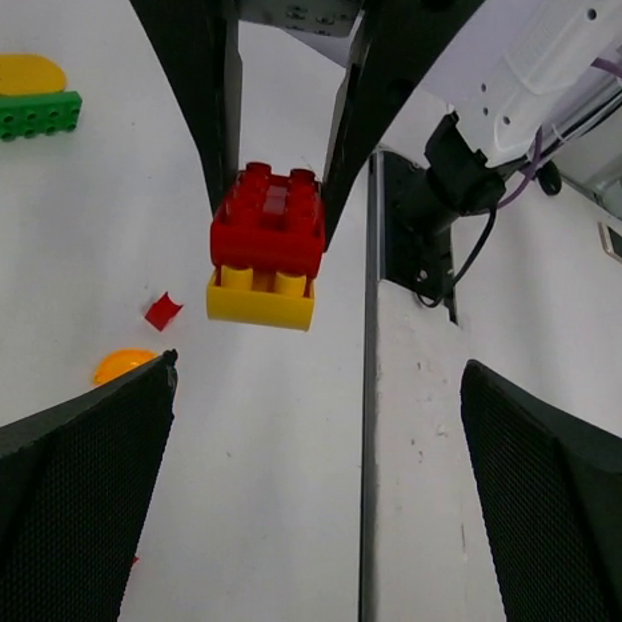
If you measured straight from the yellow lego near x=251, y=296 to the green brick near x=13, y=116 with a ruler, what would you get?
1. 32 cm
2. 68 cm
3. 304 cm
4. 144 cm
1
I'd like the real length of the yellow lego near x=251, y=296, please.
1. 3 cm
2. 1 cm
1
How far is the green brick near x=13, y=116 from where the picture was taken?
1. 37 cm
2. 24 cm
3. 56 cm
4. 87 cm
1
